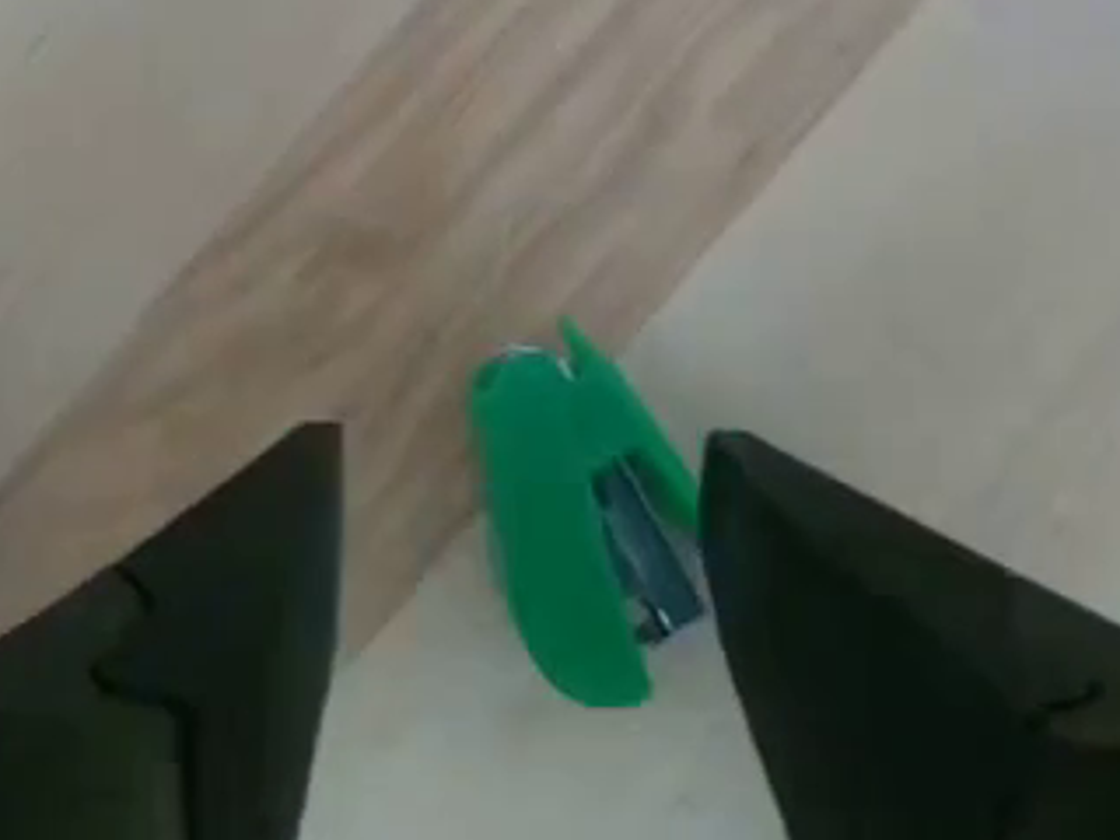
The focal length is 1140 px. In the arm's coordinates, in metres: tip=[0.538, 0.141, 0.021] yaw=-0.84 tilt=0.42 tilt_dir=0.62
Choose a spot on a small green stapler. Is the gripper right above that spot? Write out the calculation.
Small green stapler: at (575, 523)
Spot straight below the gripper: (495, 447)
Offset right in the image: about 0.010 m
Offset up in the image: about -0.009 m
Image right, in the arm's axes = (cos(yaw), sin(yaw)) = (cos(-0.84), sin(-0.84)) = (0.667, -0.745)
Image up, in the arm's axes = (-sin(yaw), cos(yaw)) = (0.745, 0.667)
Move = offset right * image right + offset up * image up = 0.010 * (0.667, -0.745) + (-0.009) * (0.745, 0.667) = (0.000, -0.013) m
New position = tip + move = (0.538, 0.141) + (0.000, -0.013) = (0.538, 0.128) m
Distance to move = sqrt(0.000^2 + (-0.013)^2) = 0.013 m
Lined up (within 0.02 m)? 0.013 < 0.02, so yes
